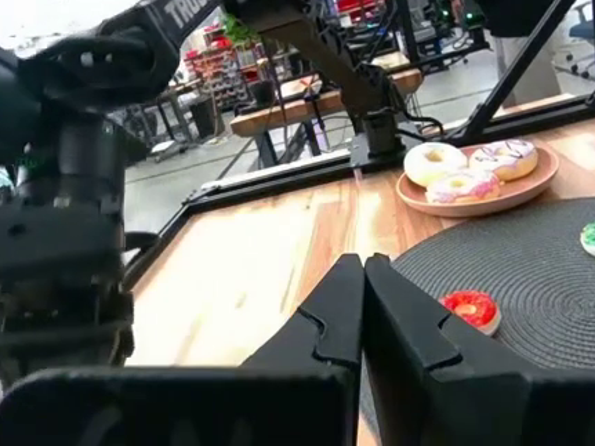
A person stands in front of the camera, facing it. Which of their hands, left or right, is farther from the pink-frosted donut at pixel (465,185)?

Right.

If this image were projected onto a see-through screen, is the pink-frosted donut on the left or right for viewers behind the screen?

Left.

